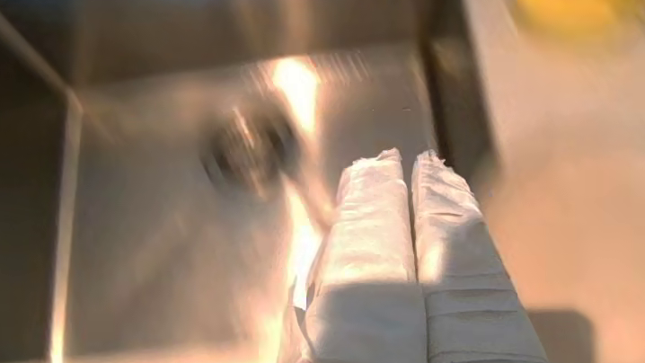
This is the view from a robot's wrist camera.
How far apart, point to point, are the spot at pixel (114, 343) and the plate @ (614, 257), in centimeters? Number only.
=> 52.6
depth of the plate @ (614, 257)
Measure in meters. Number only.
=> 0.413
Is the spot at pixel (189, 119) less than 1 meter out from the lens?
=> Yes.
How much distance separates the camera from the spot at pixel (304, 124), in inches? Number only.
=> 29.0
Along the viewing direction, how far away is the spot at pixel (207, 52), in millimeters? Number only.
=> 733
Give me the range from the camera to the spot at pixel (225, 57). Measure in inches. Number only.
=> 29.4
